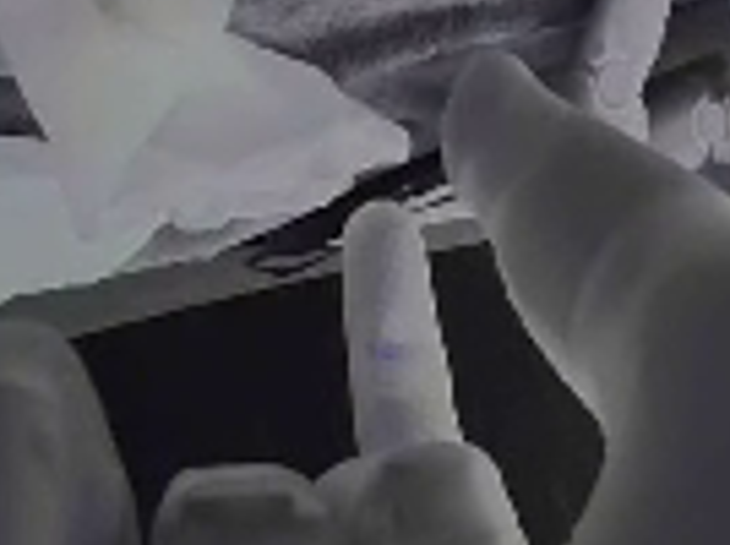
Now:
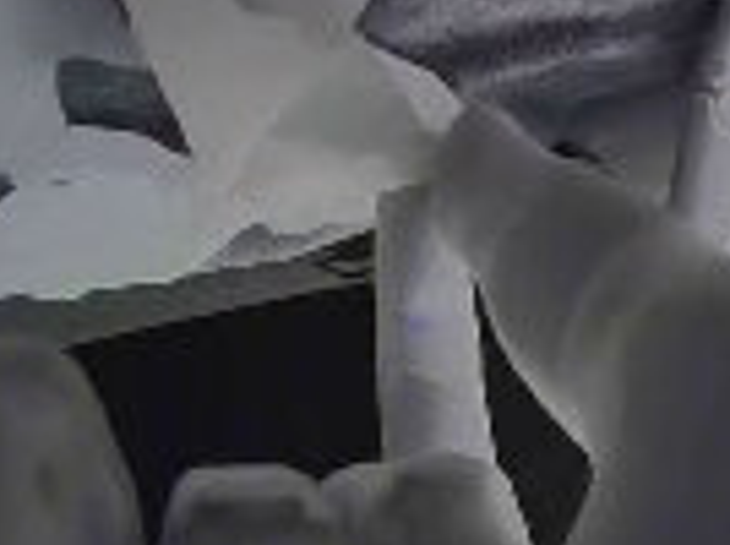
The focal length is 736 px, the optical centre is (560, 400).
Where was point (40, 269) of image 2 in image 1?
out of view
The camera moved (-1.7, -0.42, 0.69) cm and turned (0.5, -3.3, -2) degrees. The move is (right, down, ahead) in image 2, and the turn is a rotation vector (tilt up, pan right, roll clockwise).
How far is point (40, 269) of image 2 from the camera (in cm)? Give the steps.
Match in image 1: out of view, so can't triangulate
Depth by eye: about 16.5 cm
